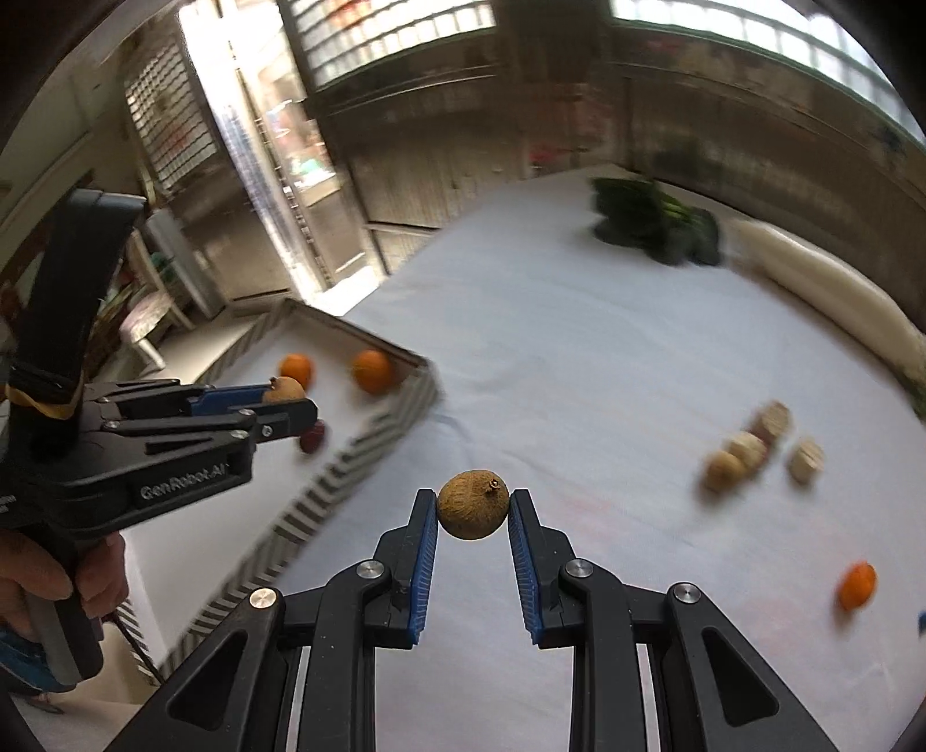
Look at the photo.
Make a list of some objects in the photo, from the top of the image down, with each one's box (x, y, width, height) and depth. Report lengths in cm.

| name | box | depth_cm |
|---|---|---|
| dark green vegetable | [591, 178, 131, 88] | 32.7 |
| white striped box | [117, 299, 322, 379] | 19.8 |

